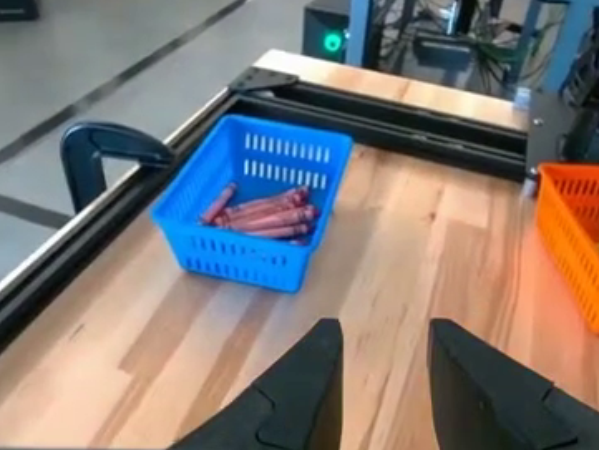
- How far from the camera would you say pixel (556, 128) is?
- approx. 55.6 centimeters
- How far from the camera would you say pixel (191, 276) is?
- approx. 39.9 centimeters
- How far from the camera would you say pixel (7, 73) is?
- approx. 257.9 centimeters
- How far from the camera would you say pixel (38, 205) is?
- approx. 184.3 centimeters
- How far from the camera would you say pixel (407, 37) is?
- approx. 246.8 centimeters
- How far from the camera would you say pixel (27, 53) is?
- approx. 275.4 centimeters
